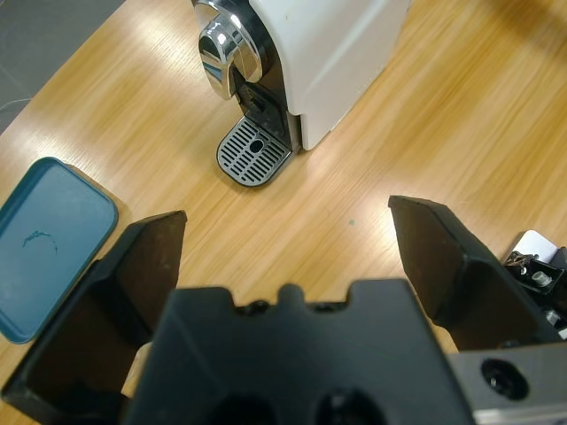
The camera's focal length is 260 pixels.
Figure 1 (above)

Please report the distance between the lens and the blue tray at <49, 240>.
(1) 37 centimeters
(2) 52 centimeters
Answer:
(1) 37 centimeters
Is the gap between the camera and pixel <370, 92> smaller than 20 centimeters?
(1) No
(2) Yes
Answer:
(1) No
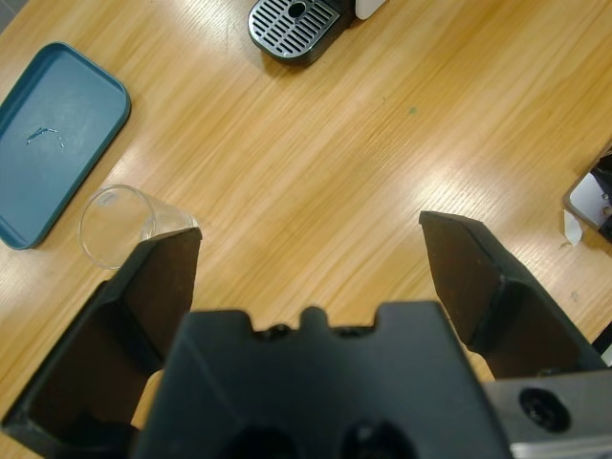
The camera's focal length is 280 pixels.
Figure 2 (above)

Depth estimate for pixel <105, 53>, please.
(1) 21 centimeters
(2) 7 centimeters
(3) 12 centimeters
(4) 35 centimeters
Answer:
(4) 35 centimeters
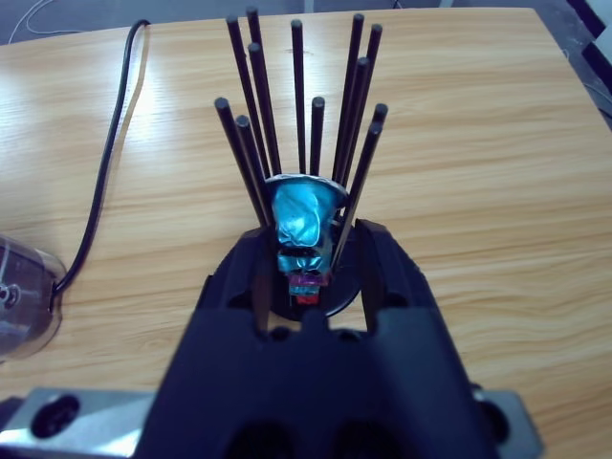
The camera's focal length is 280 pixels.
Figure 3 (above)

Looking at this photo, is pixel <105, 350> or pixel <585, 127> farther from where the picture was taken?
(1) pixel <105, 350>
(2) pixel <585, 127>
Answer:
(2) pixel <585, 127>
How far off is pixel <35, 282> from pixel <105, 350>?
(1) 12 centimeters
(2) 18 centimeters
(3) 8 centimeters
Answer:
(3) 8 centimeters
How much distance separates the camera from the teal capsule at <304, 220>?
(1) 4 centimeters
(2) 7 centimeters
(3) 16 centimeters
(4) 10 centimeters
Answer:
(4) 10 centimeters
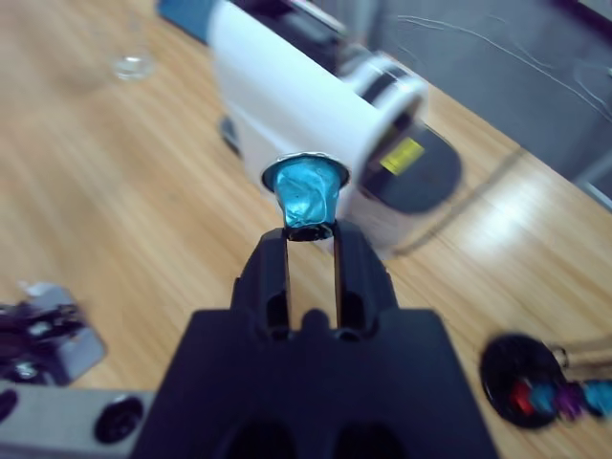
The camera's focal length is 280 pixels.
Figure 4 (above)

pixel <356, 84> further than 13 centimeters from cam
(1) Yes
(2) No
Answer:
(1) Yes
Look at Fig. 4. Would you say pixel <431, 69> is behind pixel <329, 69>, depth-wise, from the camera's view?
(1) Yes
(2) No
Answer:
(1) Yes
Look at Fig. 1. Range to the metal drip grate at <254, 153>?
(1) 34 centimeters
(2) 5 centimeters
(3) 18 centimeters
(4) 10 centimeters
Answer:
(1) 34 centimeters
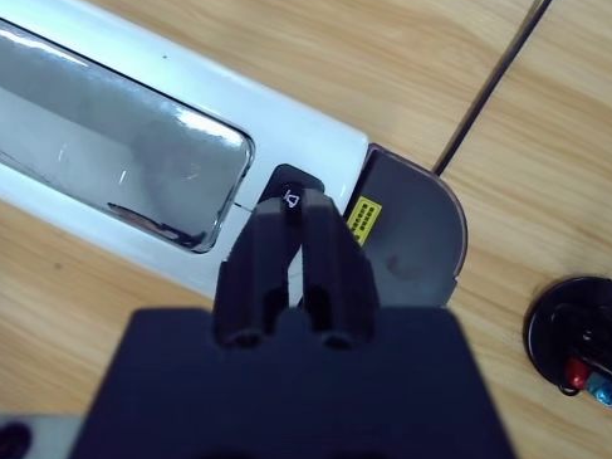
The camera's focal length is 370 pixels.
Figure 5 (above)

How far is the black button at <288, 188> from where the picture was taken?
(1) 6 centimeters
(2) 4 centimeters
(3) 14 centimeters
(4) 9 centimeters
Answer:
(3) 14 centimeters
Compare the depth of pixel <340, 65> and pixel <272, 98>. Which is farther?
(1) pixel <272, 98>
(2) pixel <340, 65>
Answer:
(2) pixel <340, 65>
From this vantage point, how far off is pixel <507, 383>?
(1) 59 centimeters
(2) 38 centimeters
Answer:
(2) 38 centimeters
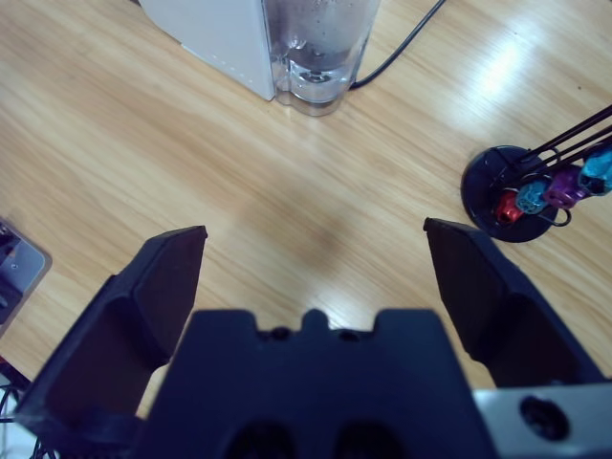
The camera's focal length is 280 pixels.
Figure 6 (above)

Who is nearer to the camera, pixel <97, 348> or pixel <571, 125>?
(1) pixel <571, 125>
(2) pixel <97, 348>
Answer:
(2) pixel <97, 348>
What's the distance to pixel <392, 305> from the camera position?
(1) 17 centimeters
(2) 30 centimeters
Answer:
(2) 30 centimeters
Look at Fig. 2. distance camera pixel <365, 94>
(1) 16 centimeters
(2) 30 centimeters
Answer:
(2) 30 centimeters
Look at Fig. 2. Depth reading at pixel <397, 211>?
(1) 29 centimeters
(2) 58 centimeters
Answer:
(1) 29 centimeters
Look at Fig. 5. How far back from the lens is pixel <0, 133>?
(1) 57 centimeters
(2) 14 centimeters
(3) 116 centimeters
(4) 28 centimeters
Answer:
(2) 14 centimeters
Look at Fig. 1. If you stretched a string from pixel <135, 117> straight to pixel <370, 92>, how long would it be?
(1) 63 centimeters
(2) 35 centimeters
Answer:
(2) 35 centimeters
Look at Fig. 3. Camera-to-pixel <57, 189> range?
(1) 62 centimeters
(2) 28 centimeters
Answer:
(2) 28 centimeters
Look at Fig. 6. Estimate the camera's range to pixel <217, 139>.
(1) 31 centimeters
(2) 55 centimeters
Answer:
(1) 31 centimeters
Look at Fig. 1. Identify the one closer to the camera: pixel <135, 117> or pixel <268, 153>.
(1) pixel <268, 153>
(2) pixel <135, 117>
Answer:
(1) pixel <268, 153>
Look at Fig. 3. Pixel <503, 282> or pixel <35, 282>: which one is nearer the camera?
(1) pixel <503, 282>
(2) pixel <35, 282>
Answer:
(2) pixel <35, 282>
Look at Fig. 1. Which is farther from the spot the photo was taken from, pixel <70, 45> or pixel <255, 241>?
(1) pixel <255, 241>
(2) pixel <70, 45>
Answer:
(2) pixel <70, 45>
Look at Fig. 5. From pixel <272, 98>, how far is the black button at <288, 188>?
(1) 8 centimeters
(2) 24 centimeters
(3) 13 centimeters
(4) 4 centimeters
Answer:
(4) 4 centimeters
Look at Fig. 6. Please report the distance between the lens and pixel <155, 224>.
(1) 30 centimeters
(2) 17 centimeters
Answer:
(1) 30 centimeters
